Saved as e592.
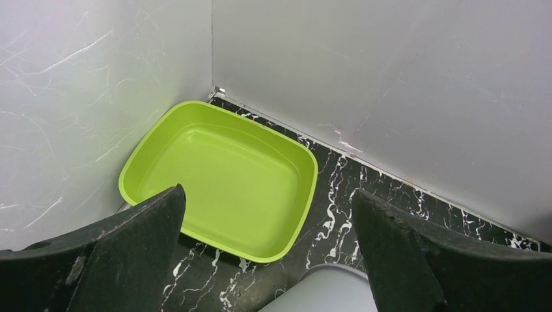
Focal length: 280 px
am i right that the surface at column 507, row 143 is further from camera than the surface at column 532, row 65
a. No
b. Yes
b. Yes
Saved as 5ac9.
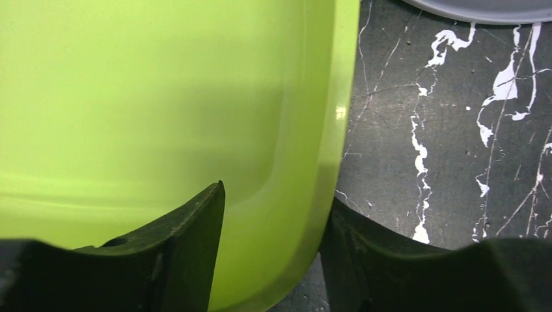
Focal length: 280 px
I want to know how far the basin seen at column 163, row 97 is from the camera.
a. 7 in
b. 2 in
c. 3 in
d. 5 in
a. 7 in
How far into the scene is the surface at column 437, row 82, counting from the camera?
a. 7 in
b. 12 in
a. 7 in
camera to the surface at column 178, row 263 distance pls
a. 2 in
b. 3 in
b. 3 in
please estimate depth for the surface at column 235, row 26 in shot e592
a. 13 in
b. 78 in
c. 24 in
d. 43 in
c. 24 in
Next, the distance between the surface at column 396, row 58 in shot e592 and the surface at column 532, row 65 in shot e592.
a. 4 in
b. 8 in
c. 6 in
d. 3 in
b. 8 in
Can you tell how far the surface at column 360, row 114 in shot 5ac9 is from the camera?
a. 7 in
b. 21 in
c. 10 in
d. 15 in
a. 7 in
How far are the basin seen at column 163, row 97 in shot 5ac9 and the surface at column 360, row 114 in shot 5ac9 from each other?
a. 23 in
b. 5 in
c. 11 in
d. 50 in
b. 5 in
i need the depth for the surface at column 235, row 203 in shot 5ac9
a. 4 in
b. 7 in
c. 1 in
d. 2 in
b. 7 in
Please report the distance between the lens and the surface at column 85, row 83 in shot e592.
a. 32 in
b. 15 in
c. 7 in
b. 15 in
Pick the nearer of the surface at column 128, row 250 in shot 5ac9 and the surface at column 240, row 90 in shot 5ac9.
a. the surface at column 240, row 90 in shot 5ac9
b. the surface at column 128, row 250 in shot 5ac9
b. the surface at column 128, row 250 in shot 5ac9
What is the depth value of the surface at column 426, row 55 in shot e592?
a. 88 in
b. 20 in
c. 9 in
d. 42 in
b. 20 in
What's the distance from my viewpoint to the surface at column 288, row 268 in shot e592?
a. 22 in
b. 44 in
a. 22 in
